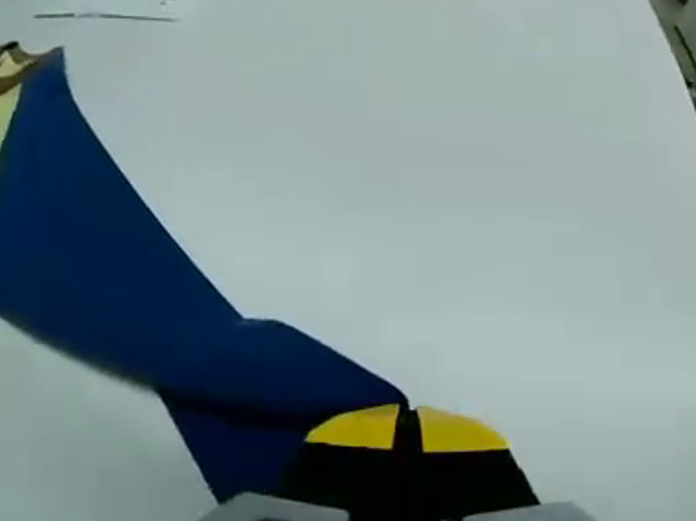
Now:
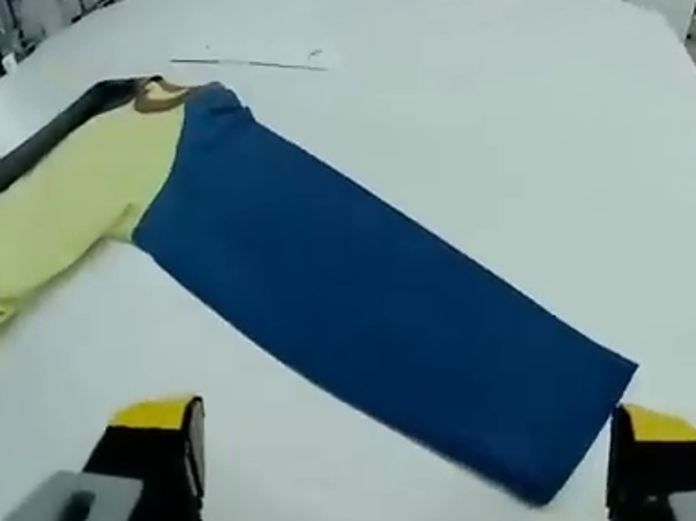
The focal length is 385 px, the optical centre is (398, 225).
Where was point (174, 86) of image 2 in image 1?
[24, 55]
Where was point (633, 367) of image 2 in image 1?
hidden
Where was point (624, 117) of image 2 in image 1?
[561, 90]
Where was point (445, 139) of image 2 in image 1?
[287, 125]
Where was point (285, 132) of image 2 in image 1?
[102, 118]
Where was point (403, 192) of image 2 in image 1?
[211, 220]
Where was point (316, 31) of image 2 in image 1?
out of view
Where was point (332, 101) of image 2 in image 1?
[165, 66]
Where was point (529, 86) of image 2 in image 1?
[432, 37]
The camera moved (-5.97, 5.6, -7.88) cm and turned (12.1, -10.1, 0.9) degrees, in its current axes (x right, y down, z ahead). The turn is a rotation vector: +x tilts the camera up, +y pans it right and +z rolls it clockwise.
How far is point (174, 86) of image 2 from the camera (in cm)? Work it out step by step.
In image 1: (24, 55)
Lens distortion: too large to triangulate
Depth ≈ 38.8 cm
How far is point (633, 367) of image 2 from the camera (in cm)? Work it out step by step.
In image 1: hidden, so can't triangulate
Depth ≈ 16.0 cm
